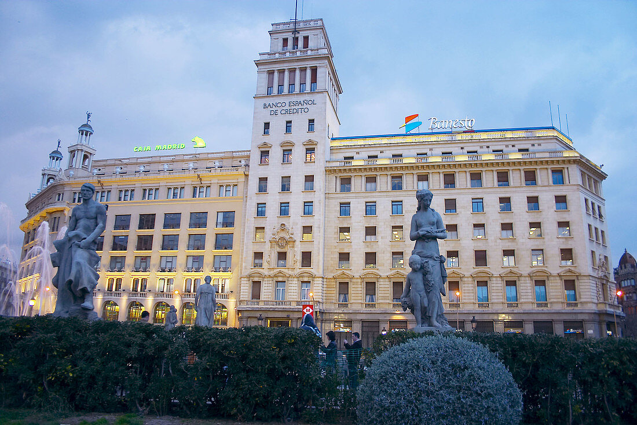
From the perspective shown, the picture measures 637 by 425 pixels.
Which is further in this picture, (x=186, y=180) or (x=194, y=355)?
(x=186, y=180)

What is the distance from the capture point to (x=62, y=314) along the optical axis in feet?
39.2

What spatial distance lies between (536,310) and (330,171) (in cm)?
2680

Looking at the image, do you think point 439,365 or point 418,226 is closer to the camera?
point 439,365

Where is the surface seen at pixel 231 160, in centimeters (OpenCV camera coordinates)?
(-1247, -742, 6662)

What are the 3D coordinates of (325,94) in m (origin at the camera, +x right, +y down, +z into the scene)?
(0.83, -14.61, 57.72)

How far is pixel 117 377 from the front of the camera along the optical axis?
9.48 metres

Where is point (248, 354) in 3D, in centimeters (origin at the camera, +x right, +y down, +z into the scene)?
(-140, 284, 931)

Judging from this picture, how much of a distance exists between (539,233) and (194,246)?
40152 millimetres

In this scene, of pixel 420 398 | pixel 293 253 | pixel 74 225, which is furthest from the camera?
pixel 293 253

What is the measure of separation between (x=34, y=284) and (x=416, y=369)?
71.2 m

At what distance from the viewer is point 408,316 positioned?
4903 centimetres

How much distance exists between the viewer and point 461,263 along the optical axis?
5031cm

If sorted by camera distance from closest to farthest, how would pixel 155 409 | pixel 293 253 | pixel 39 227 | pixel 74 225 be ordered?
pixel 155 409
pixel 74 225
pixel 293 253
pixel 39 227

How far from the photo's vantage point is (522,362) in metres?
8.99

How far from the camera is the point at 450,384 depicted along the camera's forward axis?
6.80 meters

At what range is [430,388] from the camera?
6824 mm

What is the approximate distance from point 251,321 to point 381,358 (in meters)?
45.9

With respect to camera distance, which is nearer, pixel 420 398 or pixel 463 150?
pixel 420 398

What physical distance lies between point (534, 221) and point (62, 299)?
4897cm

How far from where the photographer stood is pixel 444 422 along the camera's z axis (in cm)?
657

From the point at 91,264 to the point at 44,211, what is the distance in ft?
203

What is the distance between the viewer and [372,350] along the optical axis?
9.98 m
